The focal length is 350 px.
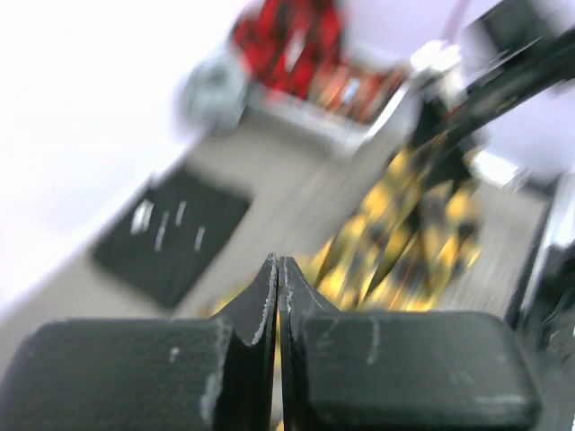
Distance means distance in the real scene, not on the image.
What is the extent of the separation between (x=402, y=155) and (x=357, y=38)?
32.1 centimetres

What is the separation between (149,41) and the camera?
1.903ft

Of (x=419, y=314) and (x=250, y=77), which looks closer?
(x=419, y=314)

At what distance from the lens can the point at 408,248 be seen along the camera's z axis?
640 mm

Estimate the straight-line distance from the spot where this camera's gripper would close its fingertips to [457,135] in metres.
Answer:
0.367

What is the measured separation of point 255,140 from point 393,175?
1.047 feet

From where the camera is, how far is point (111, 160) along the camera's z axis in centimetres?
63.3

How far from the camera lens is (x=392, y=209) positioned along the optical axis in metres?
0.623

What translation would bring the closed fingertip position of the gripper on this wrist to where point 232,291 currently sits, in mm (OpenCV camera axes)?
(-95, 111, 468)

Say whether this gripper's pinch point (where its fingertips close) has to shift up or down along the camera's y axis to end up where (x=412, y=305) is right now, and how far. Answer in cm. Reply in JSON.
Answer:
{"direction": "down", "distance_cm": 12.2}

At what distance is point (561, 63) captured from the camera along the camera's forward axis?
373 millimetres

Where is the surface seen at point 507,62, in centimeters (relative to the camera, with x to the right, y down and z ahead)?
(26.1, -18.5, 41.5)

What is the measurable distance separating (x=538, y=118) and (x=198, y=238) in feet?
2.398

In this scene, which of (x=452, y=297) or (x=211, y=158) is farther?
(x=211, y=158)

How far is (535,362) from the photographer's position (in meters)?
0.557

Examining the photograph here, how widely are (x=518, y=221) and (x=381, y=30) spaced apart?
0.502m

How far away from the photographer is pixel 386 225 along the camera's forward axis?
0.607m

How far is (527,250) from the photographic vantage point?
666 mm

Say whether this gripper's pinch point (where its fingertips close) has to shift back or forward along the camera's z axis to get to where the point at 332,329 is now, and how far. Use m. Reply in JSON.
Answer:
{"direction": "back", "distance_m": 0.116}

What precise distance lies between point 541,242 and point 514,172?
0.642 ft

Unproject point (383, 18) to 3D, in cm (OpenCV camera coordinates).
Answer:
(20.6, -43.4, 76.1)

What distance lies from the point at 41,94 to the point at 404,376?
1.955 ft

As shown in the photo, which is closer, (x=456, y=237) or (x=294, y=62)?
(x=456, y=237)

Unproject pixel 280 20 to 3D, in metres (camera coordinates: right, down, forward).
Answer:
(-0.016, -0.405, 0.718)

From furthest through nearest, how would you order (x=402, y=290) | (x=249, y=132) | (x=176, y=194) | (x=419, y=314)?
(x=249, y=132) → (x=176, y=194) → (x=402, y=290) → (x=419, y=314)

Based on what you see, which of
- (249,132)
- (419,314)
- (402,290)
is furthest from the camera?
(249,132)

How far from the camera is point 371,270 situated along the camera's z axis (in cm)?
56.1
